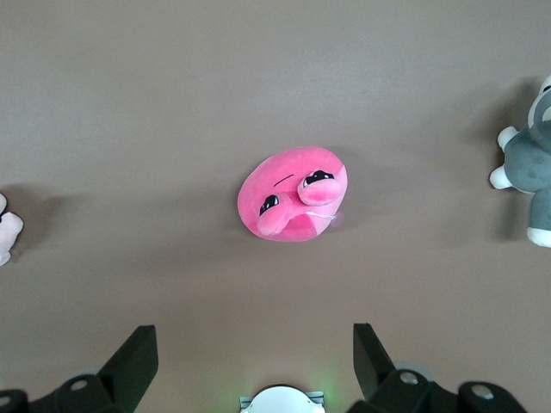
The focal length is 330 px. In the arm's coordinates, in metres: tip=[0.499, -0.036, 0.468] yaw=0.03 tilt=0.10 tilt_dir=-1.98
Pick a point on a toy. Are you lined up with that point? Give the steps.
Toy: pixel (289, 198)
Going straight down, the gripper lands at: (276, 209)
Offset right in the image ≈ 0.017 m
Offset up in the image ≈ 0.009 m
Image right, in the arm's axes = (cos(yaw), sin(yaw)) = (cos(0.03), sin(0.03)) = (1.000, 0.030)
Image up, in the arm's axes = (-sin(yaw), cos(yaw)) = (-0.030, 1.000)
Move = offset right × image right + offset up × image up = 0.017 × (1.000, 0.030) + 0.009 × (-0.030, 1.000) = (0.017, 0.010) m
Target = tip + move = (0.499, -0.036) + (0.017, 0.010) = (0.516, -0.026) m
Distance to move = √(0.017² + 0.010²) = 0.01972 m
Lined up (within 0.02 m)? 0.01972 < 0.02, so yes
